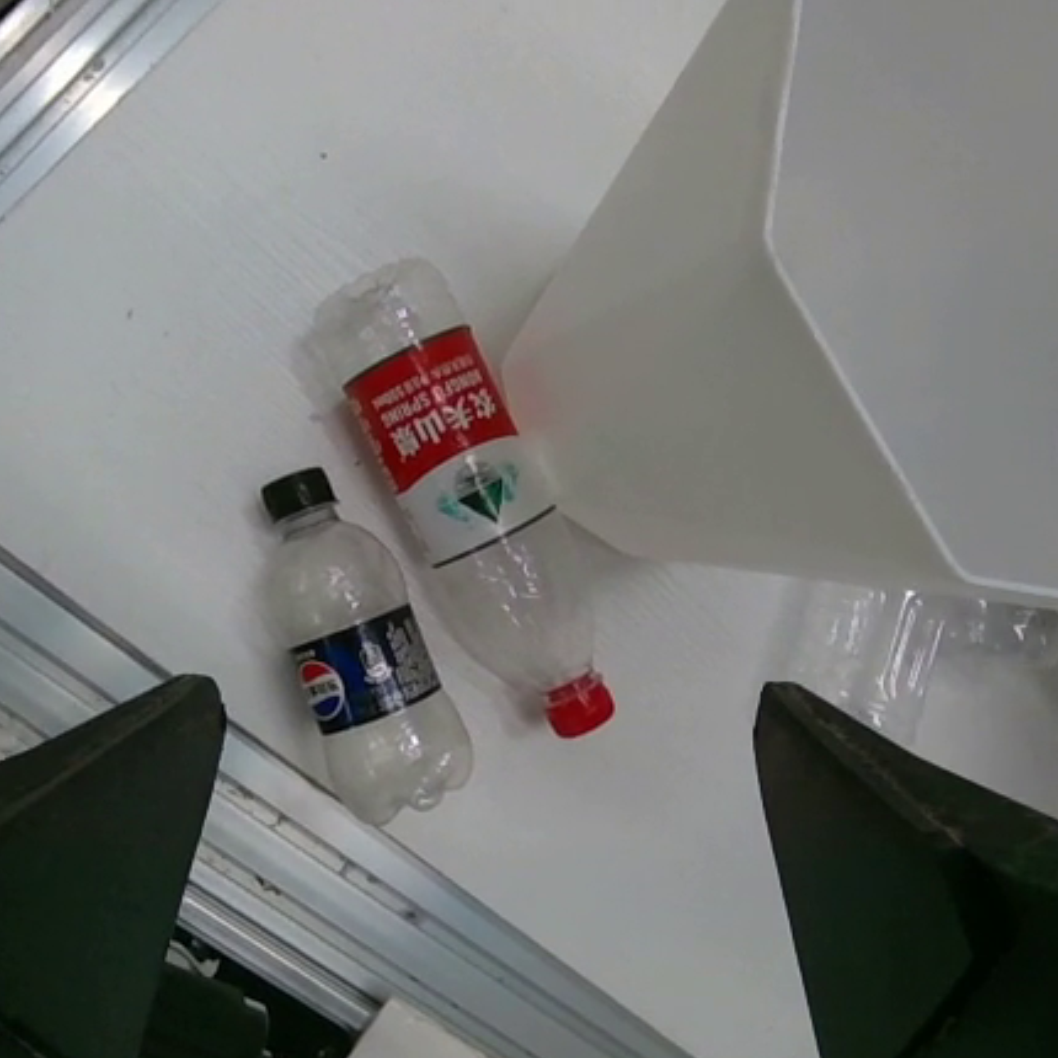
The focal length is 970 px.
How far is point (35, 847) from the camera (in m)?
0.094
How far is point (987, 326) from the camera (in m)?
0.322
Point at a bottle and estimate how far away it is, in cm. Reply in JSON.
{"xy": [397, 744], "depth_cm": 41.0}
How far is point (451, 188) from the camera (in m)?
0.473
